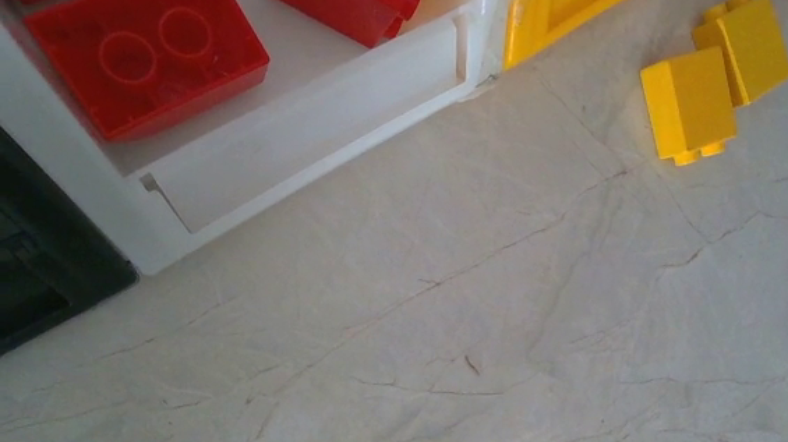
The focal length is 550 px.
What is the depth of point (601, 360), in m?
0.23
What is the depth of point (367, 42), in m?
0.18
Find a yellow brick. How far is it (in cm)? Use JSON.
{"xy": [686, 88], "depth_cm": 22.0}
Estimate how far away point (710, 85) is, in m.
0.23
